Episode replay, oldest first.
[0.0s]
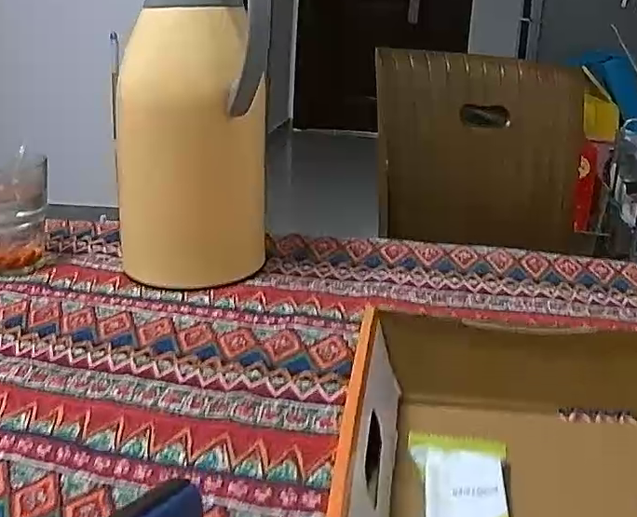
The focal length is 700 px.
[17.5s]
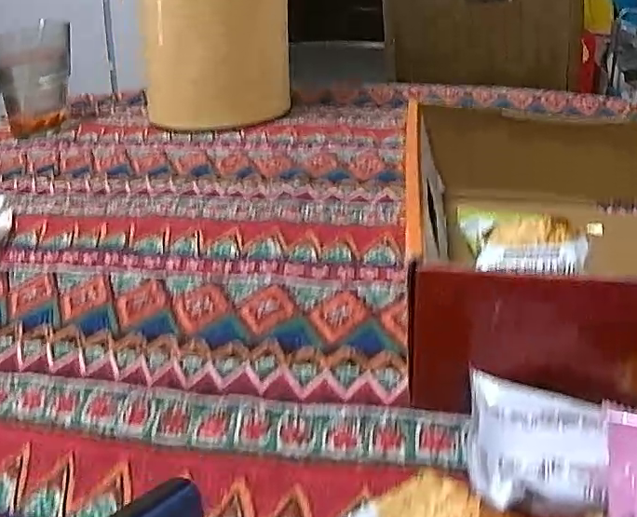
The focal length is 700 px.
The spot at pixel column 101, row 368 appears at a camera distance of 0.32 m.
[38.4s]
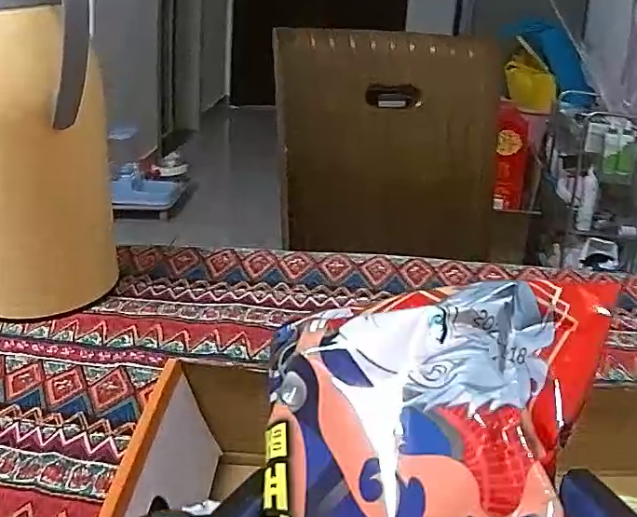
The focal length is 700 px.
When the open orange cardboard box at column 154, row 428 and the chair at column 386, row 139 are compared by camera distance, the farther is the chair.
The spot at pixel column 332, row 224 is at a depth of 1.19 m.
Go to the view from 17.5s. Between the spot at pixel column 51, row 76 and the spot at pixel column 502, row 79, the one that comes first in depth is the spot at pixel column 51, row 76.
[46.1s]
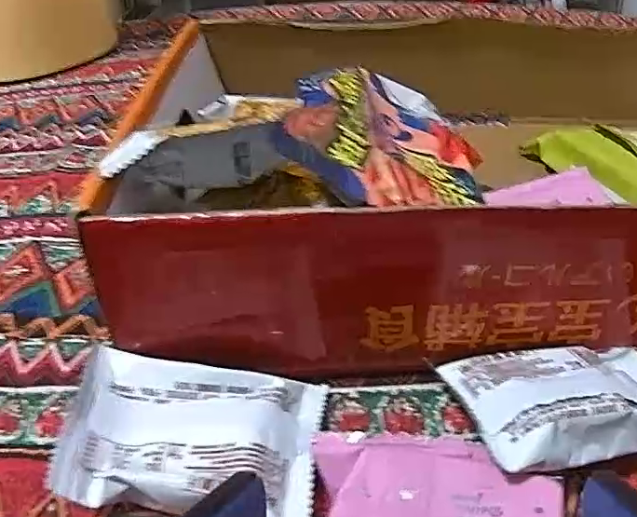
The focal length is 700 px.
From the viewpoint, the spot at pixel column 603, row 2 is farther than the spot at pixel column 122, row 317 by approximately 1.71 m.
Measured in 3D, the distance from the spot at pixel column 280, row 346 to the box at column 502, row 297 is 0.08 m.
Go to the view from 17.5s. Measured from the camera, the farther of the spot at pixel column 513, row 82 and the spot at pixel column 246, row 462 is the spot at pixel column 513, row 82.
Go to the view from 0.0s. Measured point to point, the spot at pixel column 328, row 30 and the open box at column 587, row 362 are 4.69 m apart.
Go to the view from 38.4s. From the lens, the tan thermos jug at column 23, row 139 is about 0.50 m away.
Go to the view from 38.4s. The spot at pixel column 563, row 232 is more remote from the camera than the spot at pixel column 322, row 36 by 0.98 m.
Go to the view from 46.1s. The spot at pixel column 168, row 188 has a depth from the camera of 0.25 m.
